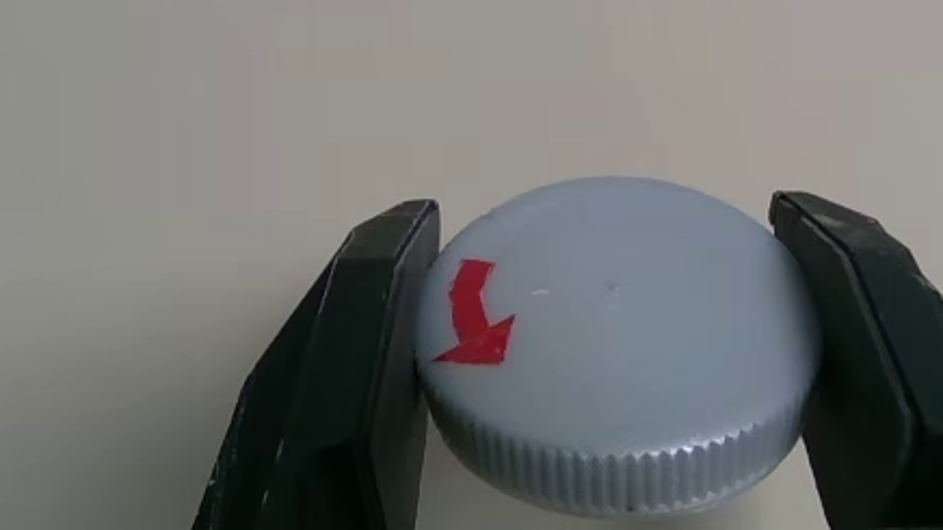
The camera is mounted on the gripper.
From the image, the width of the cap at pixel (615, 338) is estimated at 4.6 centimetres.
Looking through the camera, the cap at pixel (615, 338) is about 9.6 centimetres away.
